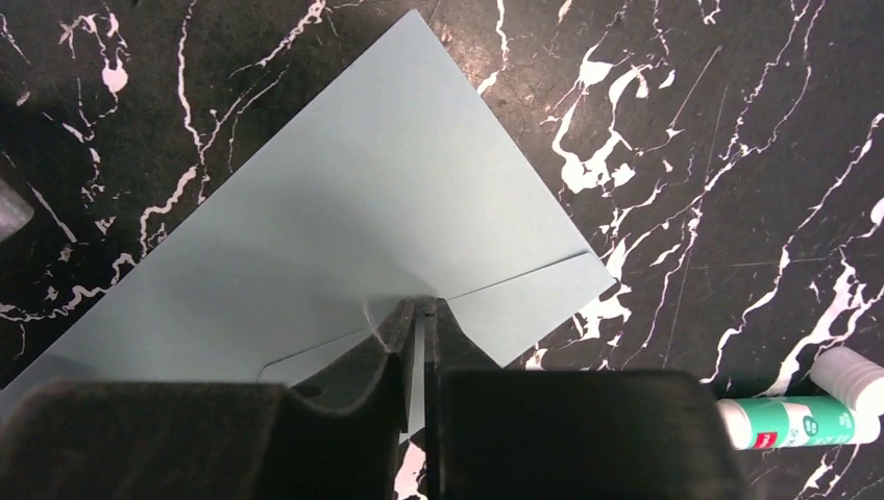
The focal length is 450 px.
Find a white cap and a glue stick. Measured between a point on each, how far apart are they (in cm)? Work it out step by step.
White cap: pixel (845, 374), depth ≈ 17.9 cm
Glue stick: pixel (768, 422), depth ≈ 17.5 cm
Gap across the image ≈ 3.8 cm
Depth gap = 17.9 - 17.5 = 0.4 cm
Straight-line distance = √(gap across the image² + depth gap²) = √(3.8² + 0.4²) = 3.8 cm
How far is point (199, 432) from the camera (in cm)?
3.1
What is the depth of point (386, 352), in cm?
9.6
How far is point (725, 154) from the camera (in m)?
0.15
